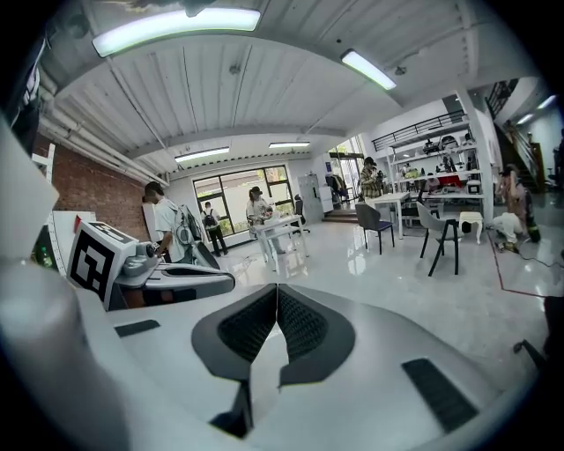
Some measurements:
- Does point (x=238, y=175) lie beyond 800cm of the camera?
(1) No
(2) Yes
- (1) No
- Let me know the depth of point (x=217, y=111).
(1) 312cm
(2) 559cm
(3) 97cm
(4) 174cm
- (4) 174cm
- What's the camera depth reading for point (x=300, y=184)?
(1) 969cm
(2) 230cm
(3) 472cm
- (3) 472cm
- Need depth of point (x=258, y=128) from the camera.
(1) 253cm
(2) 407cm
(3) 656cm
- (1) 253cm
- What's the z-distance of point (x=357, y=231) from the camera?
(1) 513cm
(2) 872cm
(3) 301cm
(4) 177cm
- (3) 301cm
- How far from the camera would you say point (x=223, y=103) is?
(1) 160cm
(2) 40cm
(3) 63cm
(4) 101cm
- (1) 160cm
- the camera and point (x=293, y=121) more than 550cm apart?
(1) No
(2) Yes
- (1) No
